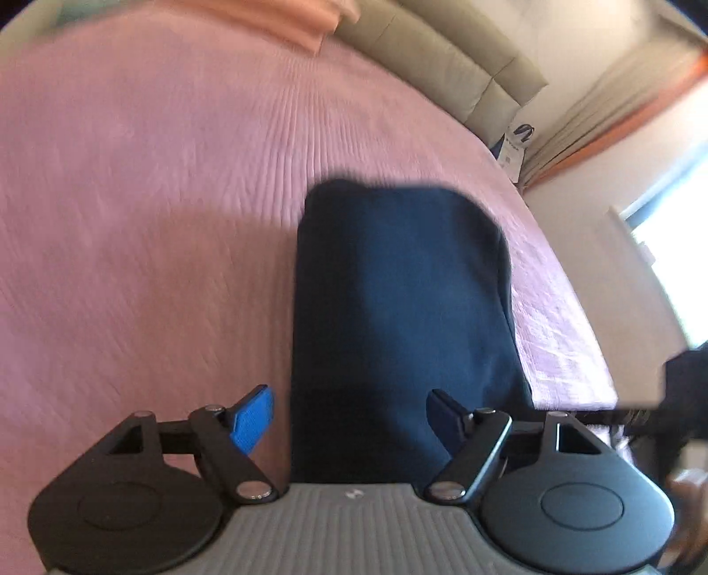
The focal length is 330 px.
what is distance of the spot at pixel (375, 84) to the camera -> 94.3 centimetres
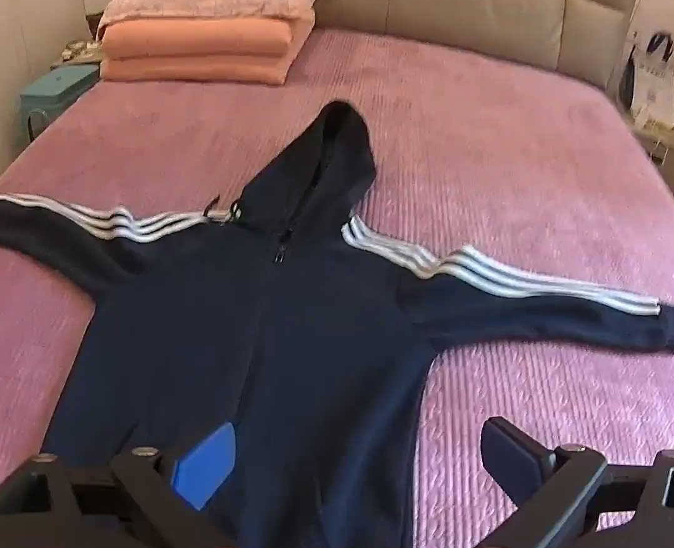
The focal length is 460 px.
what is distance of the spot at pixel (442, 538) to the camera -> 46.0 centimetres
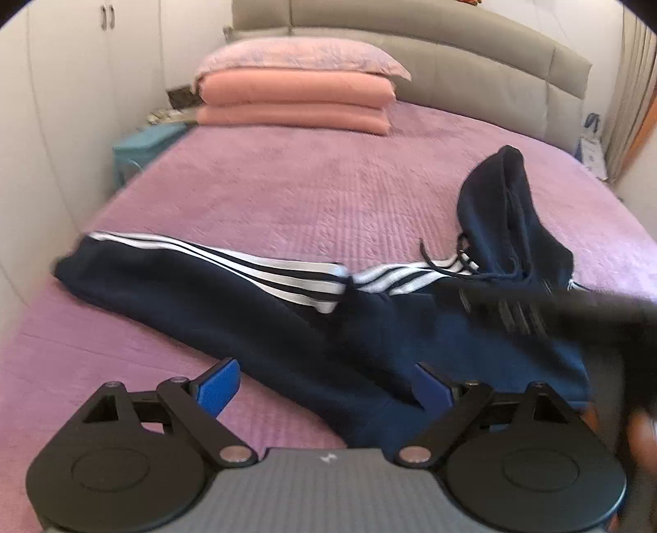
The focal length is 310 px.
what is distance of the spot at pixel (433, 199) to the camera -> 56.0 centimetres
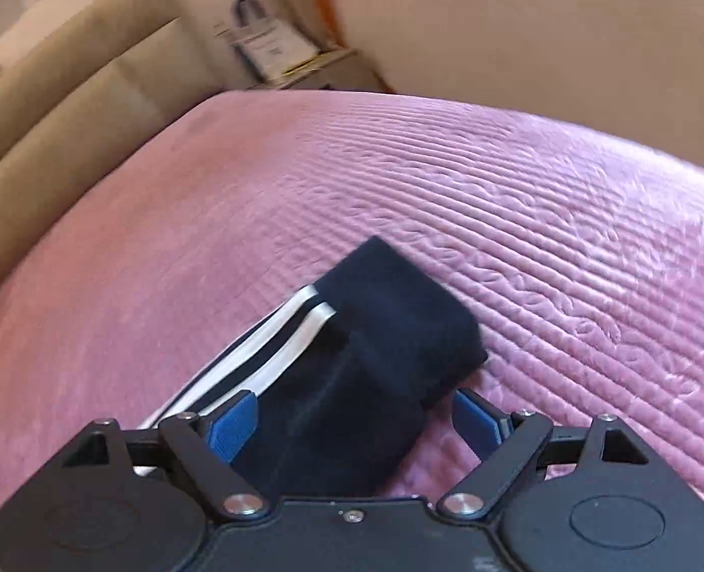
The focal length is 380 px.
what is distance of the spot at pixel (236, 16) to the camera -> 130.2 centimetres
